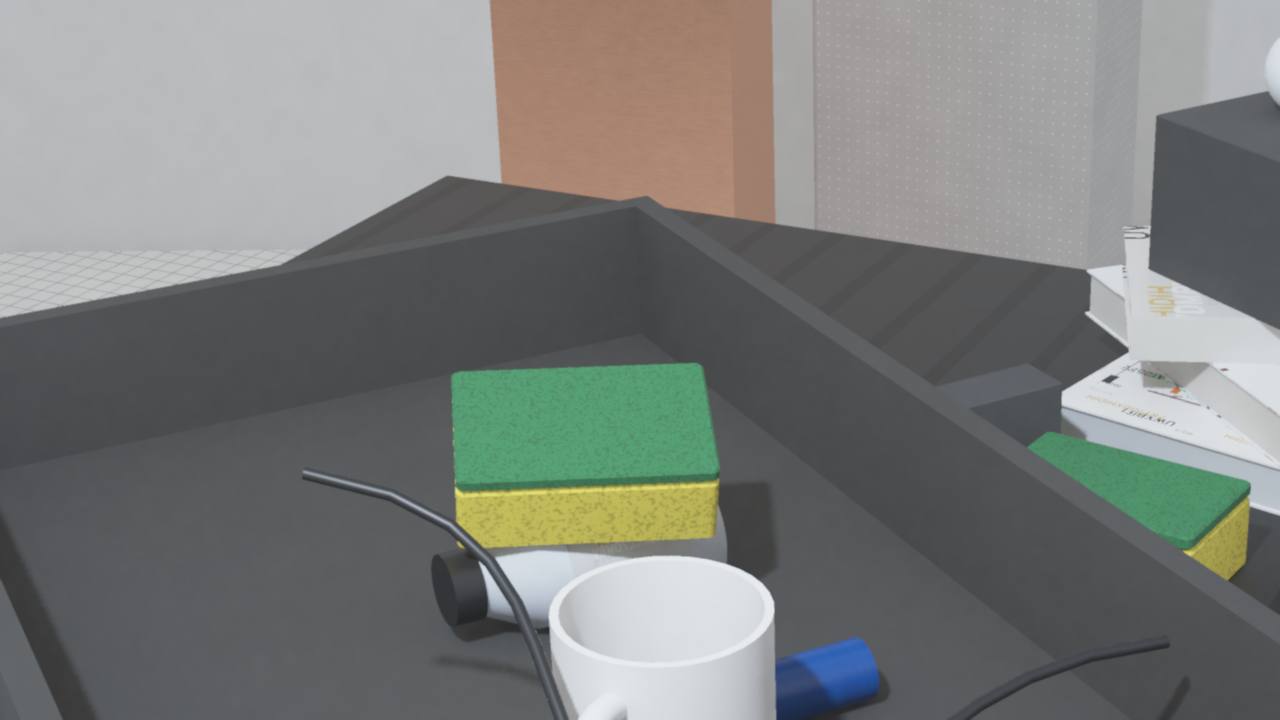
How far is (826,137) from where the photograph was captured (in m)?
2.517

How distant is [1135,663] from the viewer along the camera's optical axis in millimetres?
849

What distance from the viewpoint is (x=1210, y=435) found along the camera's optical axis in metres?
1.036

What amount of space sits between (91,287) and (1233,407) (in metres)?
2.526

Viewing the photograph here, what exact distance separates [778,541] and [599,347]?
24.0 cm

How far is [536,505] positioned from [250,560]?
173 mm

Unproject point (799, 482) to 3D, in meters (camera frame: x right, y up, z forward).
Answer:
(0.073, -0.056, 1.053)

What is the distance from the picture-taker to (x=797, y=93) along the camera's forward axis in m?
3.285

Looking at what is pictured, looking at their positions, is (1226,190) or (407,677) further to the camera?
(1226,190)

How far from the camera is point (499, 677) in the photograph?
2.968 ft

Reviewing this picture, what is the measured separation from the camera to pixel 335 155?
132.93 inches

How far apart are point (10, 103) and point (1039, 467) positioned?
2.747m

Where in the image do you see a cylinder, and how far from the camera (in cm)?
(824, 679), 85.8 cm

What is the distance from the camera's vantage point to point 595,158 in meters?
2.223

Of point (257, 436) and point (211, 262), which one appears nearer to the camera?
point (257, 436)

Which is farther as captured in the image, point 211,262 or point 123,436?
point 211,262

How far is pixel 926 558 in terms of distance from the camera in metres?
0.981

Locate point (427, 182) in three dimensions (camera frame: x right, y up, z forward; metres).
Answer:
(-0.313, 0.262, 3.382)
